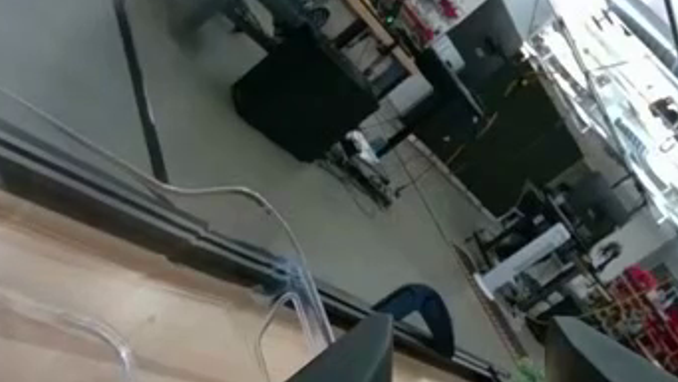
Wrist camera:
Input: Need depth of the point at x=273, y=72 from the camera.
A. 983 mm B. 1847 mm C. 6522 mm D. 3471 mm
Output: D.
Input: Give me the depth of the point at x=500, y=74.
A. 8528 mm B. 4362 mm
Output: B.
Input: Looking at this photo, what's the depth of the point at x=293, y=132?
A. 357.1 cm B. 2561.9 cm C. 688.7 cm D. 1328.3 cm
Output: A.
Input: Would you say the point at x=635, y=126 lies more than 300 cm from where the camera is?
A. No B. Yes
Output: B.
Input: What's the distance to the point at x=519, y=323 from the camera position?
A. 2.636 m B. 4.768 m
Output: B.
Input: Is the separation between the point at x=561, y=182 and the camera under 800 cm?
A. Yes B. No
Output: A.
